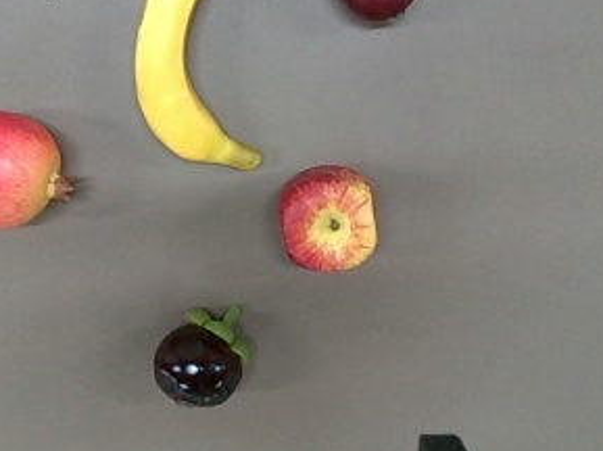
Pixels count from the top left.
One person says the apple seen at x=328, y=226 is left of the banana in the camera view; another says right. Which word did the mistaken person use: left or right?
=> Left.
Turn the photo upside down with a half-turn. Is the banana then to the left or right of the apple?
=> Right.
